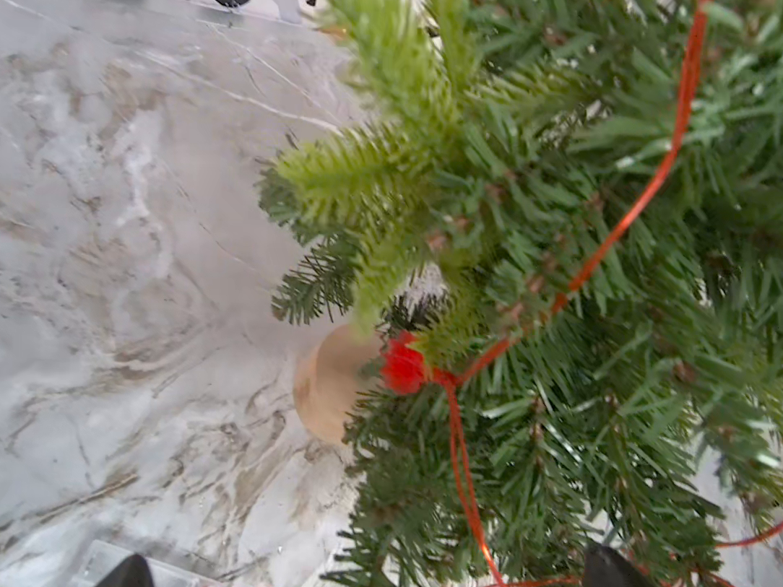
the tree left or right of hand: Right.
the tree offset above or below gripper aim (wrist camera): Up 18 mm.
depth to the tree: 138 mm.
